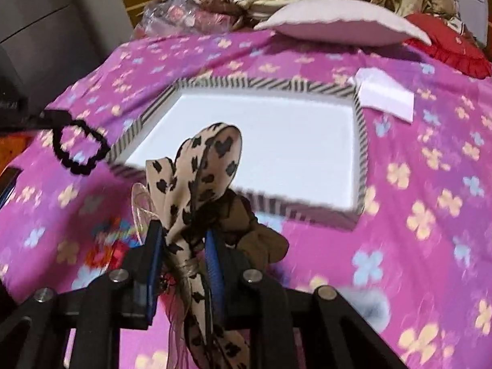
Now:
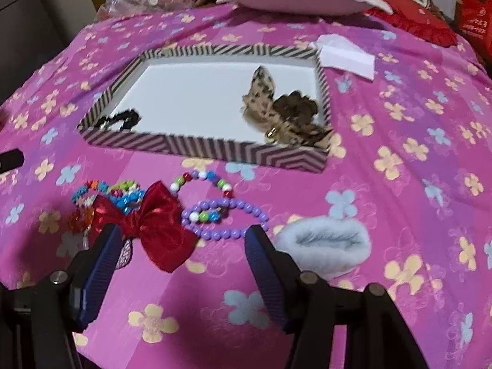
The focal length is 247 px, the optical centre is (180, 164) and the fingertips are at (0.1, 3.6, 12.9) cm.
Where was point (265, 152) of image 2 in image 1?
[296, 209]
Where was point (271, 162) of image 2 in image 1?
[300, 217]
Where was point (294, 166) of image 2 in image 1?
[324, 223]
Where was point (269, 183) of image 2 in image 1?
[296, 240]
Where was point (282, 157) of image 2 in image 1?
[313, 215]
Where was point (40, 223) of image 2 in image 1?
[59, 252]
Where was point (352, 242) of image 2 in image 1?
[373, 311]
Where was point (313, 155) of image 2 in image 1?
[346, 214]
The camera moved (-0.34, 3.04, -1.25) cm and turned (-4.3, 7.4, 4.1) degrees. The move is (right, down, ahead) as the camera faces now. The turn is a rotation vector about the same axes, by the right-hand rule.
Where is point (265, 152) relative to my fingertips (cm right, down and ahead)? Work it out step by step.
In image 1: (296, 209)
Lens distortion: too large to triangulate
Estimated depth ≈ 24.1 cm
Right of the camera ≈ 8.7 cm
Down from the camera ≈ -1.2 cm
From the fingertips = (right, down, depth) - fingertips = (8.7, -1.2, 24.1) - (0.1, 3.6, 12.9) = (8.6, -4.8, 11.2) cm
If I closed now, would that point be between the fingertips? no
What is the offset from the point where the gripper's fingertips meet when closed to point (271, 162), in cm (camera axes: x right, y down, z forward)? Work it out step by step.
In image 1: (300, 217)
Lens distortion: too large to triangulate
Estimated depth ≈ 25.0 cm
Right of the camera ≈ 9.6 cm
Down from the camera ≈ -0.2 cm
From the fingertips = (right, down, depth) - fingertips = (9.6, -0.2, 25.0) - (0.1, 3.6, 12.9) = (9.5, -3.8, 12.1) cm
If I closed now, would that point be between the fingertips? no
